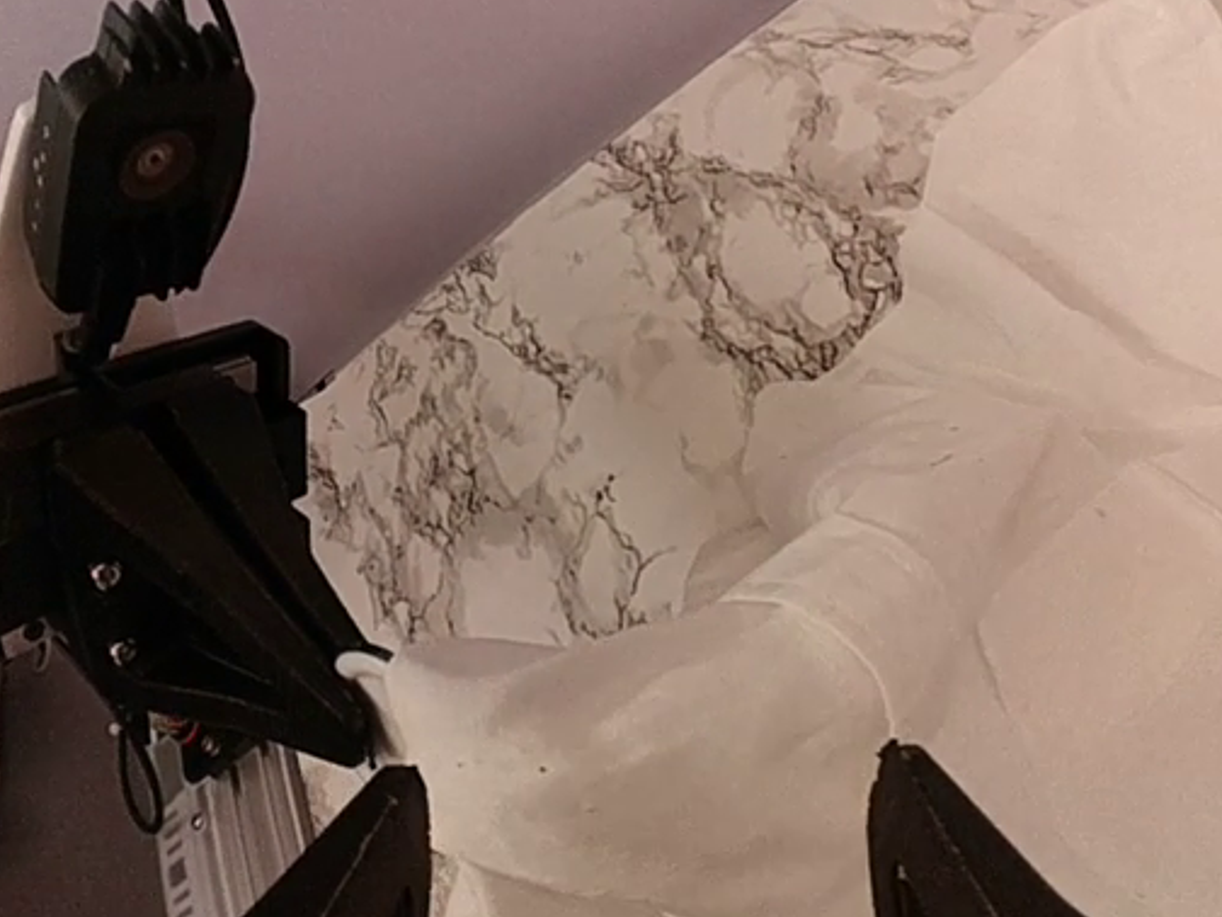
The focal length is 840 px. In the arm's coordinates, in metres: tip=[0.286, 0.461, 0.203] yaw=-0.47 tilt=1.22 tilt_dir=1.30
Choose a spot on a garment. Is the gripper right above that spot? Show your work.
Garment: at (1181, 697)
Spot straight below the gripper: (923, 892)
Error right in the picture ≈ 0.095 m
Error up in the picture ≈ 0.040 m
Picture right, in the arm's axes = (cos(yaw), sin(yaw)) = (cos(-0.47), sin(-0.47)) = (0.892, -0.453)
Picture up, in the arm's axes = (-sin(yaw), cos(yaw)) = (0.453, 0.892)
Move = error right * picture right + error up * picture up = 0.095 * (0.892, -0.453) + 0.040 * (0.453, 0.892) = (0.103, -0.007) m
Goal = tip + move = (0.286, 0.461) + (0.103, -0.007) = (0.389, 0.454) m
Length of the move = sqrt(0.103^2 + (-0.007)^2) = 0.103 m
Lined up (within 0.02 m)? 0.103 >= 0.02, so no
